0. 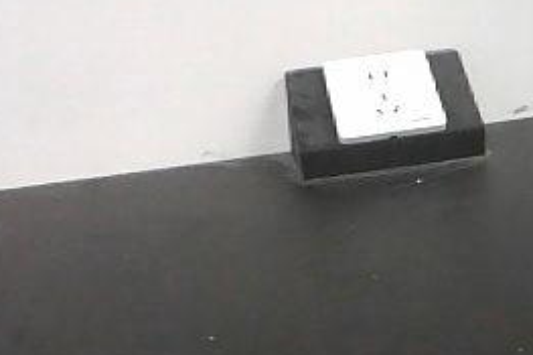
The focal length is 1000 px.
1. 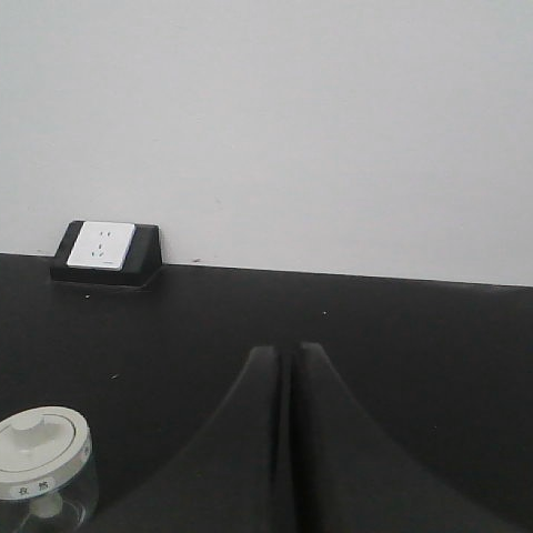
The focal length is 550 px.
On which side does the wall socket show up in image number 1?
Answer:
Left
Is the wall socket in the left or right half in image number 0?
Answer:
Right
